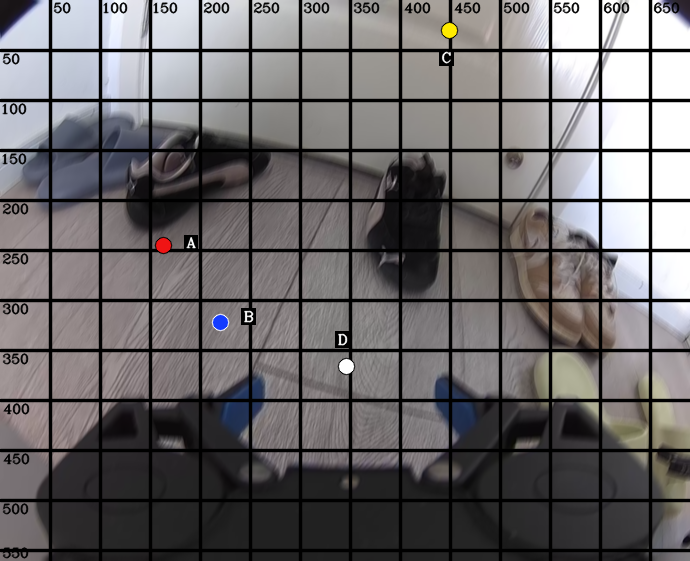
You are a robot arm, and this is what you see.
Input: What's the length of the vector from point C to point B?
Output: 49.8 cm.
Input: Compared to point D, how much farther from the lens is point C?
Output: 5.0 cm.
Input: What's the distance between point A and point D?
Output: 24.6 cm.
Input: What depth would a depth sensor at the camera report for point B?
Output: 27.7 cm.
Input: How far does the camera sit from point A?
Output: 31.8 cm.
